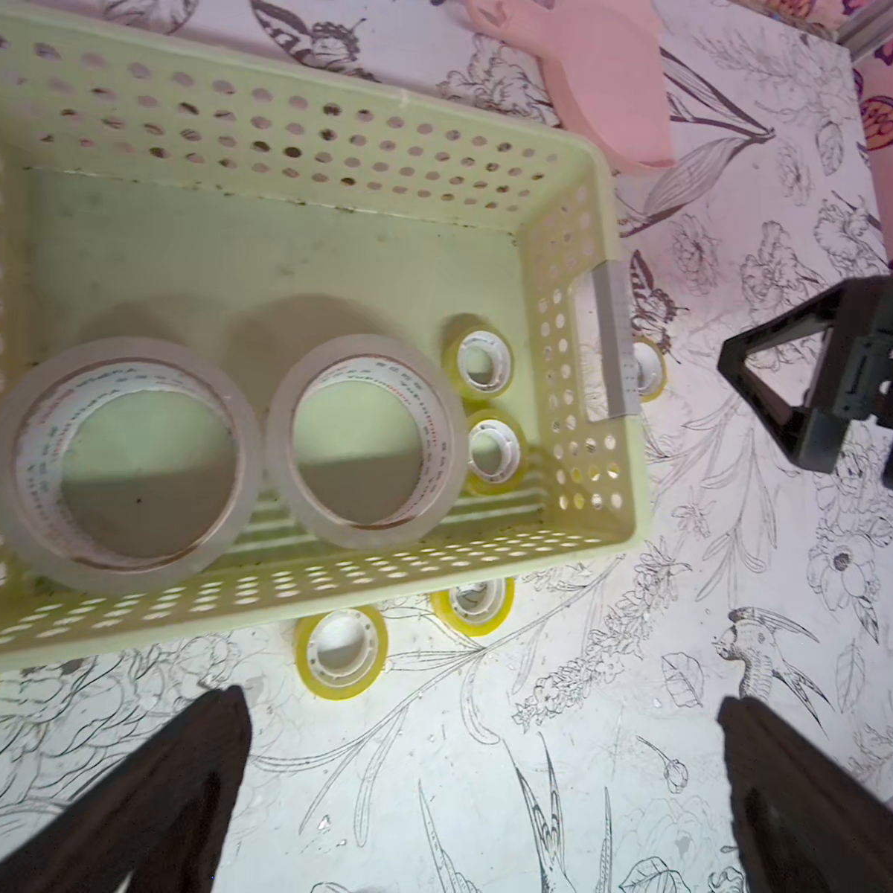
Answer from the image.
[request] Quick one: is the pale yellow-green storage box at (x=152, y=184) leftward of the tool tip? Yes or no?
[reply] yes
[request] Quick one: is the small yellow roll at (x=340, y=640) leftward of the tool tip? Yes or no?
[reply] yes
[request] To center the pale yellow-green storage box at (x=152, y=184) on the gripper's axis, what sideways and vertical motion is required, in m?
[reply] 0.172 left and 0.081 up
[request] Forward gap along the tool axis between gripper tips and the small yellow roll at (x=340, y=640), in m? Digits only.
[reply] 0.131
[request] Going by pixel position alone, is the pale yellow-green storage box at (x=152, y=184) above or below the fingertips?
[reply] above
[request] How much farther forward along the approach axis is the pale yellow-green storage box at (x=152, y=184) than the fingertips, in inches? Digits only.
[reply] 8.8
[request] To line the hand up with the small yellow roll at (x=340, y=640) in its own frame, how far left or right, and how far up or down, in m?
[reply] 0.077 left and 0.123 down
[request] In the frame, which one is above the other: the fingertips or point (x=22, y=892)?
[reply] the fingertips
